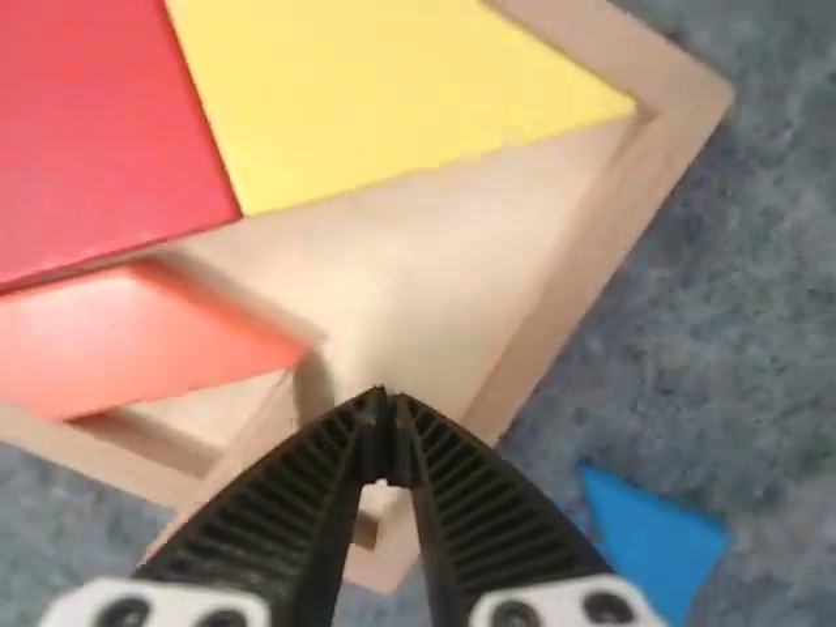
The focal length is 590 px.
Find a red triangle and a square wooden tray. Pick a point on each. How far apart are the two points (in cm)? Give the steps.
Red triangle: at (99, 340), depth ≈ 10.5 cm
Square wooden tray: at (439, 286), depth ≈ 11.0 cm
Difference across the image ≈ 6.1 cm
Depth difference = 11.0 - 10.5 = 0.5 cm
Total distance = √(difference across the image² + depth difference²) = √(6.1² + 0.5²) = 6.1 cm
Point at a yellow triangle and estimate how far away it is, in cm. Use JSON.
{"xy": [332, 97], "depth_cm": 9.4}
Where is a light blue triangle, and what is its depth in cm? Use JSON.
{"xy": [666, 547], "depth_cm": 12.5}
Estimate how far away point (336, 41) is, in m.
0.09
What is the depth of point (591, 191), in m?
0.10
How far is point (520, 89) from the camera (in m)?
0.10
